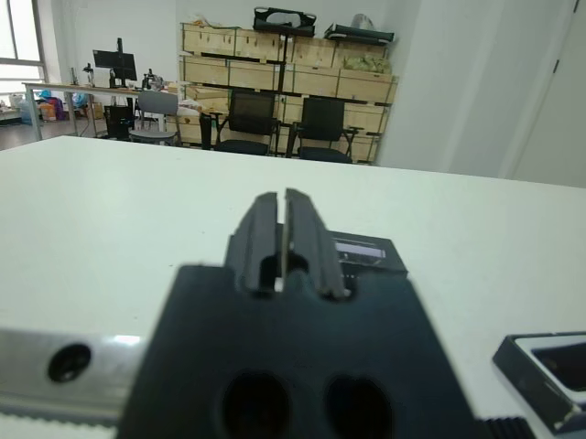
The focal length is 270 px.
Order the spot at pixel (92, 125) and the spot at pixel (167, 102) by distance to the camera: which is closest?
=> spot at pixel (167, 102)
Say whether the spot at pixel (103, 303) sits closer to the lens than the spot at pixel (207, 131) does.
=> Yes.
What's the distance from my viewpoint to the spot at pixel (525, 14) in feet? Just the number.
=> 6.3
What is the true 3D distance from the spot at pixel (207, 131) to the spot at pixel (103, 303) in feet? Just the number.
=> 8.0
In the actual world, the spot at pixel (242, 131) is how far from the spot at pixel (525, 14) in feet? Just the number.
=> 8.0
How distant is the spot at pixel (484, 58) from the spot at pixel (92, 125) in feet? Just the number.
=> 15.9
Along the viewing direction, how far away is the spot at pixel (242, 131) in feet? Just the number.
=> 8.9
Tell me the distance from the viewpoint to the spot at pixel (484, 58). Measure in feet. Just the number.
=> 6.8
